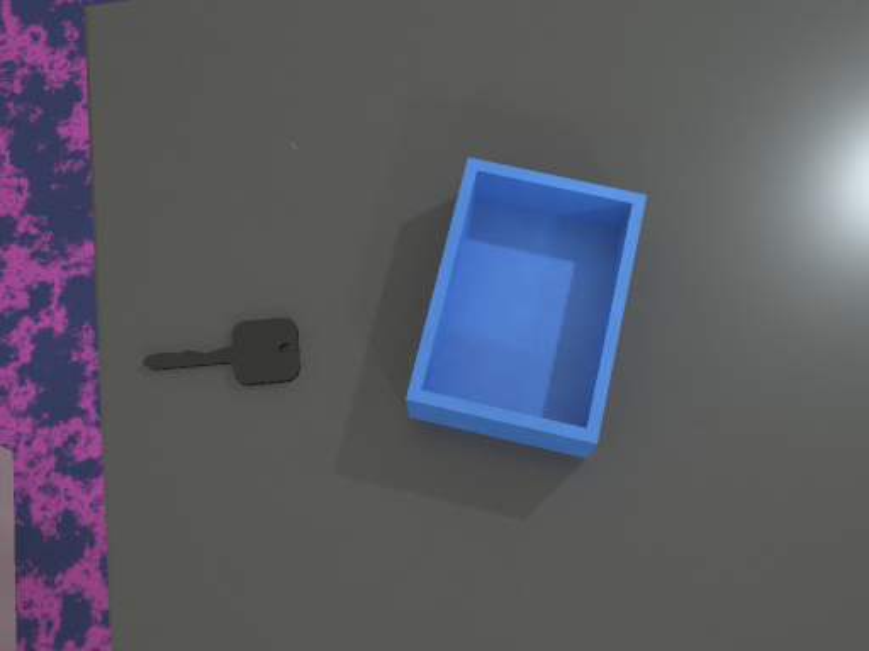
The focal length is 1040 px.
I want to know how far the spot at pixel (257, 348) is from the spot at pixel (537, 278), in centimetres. 10
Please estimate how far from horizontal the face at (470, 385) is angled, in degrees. 0
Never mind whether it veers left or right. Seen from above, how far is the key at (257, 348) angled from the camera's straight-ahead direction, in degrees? 89
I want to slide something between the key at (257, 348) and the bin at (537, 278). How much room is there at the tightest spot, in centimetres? 4
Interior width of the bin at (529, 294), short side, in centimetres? 6
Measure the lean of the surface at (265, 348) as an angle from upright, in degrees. 90
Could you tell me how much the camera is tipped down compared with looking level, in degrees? 73
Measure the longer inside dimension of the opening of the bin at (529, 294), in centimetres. 8
